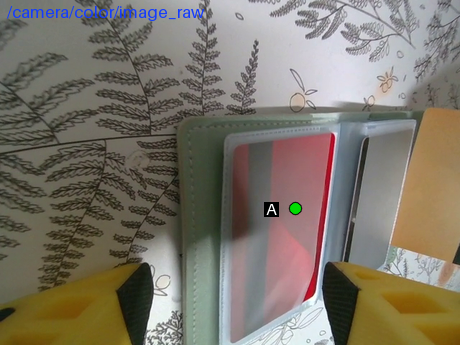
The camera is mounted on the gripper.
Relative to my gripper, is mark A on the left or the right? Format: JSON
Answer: {"estimate": "right"}
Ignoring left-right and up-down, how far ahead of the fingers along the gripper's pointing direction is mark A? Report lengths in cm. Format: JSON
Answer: {"estimate_cm": 3.4}
